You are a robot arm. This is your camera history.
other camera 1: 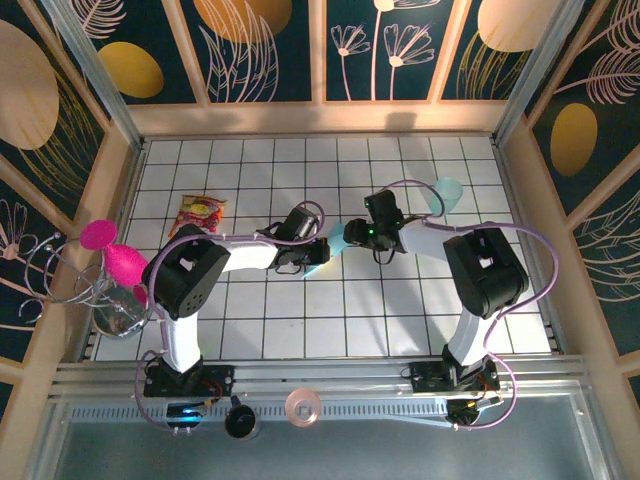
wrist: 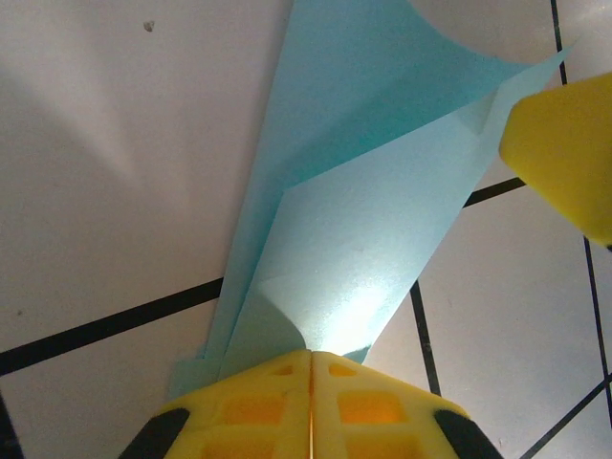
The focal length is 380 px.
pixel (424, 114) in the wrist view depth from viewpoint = 11.3 centimetres
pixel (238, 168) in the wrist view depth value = 8.7 centimetres
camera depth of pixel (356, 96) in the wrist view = 10.2 centimetres
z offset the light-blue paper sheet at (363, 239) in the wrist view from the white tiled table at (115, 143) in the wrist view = 2.7 centimetres
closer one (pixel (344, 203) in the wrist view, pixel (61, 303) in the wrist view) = Pixel (61, 303) in the wrist view
